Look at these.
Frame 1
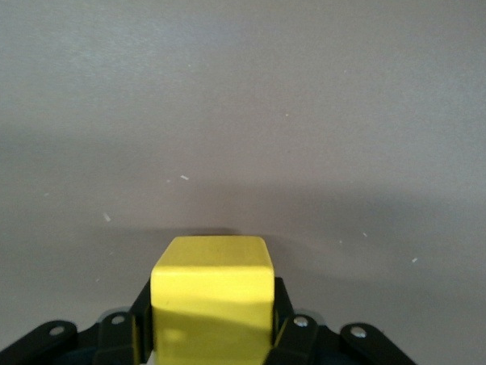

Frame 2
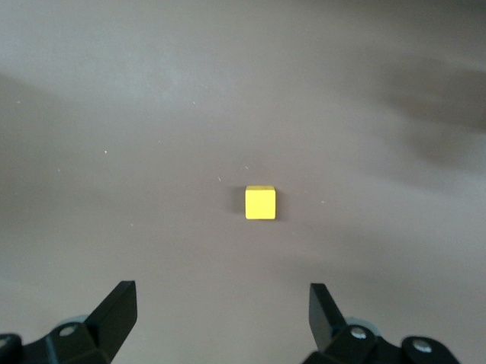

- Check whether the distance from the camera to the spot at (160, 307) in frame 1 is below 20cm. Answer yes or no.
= yes
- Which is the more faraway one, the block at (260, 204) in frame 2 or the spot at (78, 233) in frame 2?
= spot at (78, 233) in frame 2
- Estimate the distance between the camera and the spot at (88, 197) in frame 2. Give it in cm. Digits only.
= 57.0
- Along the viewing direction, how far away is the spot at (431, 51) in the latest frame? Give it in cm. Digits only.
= 48.2
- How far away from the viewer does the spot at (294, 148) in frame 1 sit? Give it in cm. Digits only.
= 18.4
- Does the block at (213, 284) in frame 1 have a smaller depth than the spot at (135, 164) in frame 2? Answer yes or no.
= yes
